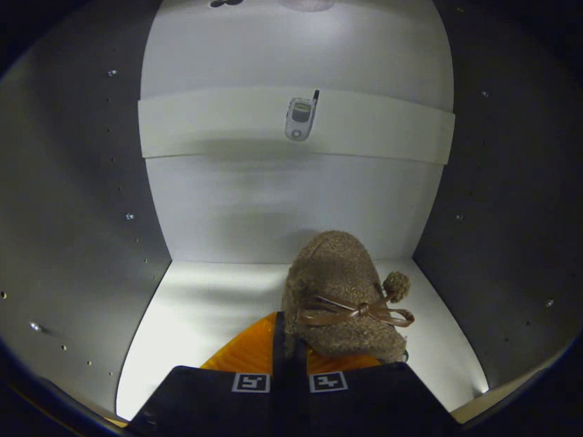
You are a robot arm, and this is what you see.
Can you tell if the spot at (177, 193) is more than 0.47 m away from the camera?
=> no
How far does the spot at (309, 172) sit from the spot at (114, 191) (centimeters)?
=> 18.8 cm
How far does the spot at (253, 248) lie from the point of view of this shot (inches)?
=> 10.5 in
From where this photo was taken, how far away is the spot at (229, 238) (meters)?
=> 0.257 m
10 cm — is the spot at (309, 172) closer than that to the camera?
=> no
